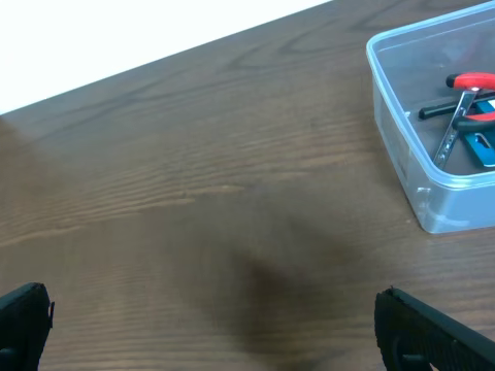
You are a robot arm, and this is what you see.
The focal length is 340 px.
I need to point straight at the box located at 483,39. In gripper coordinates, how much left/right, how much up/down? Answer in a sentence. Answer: The gripper should go 25.9 centimetres to the right and 5.9 centimetres up.
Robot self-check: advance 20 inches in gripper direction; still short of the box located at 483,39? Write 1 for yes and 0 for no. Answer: 0
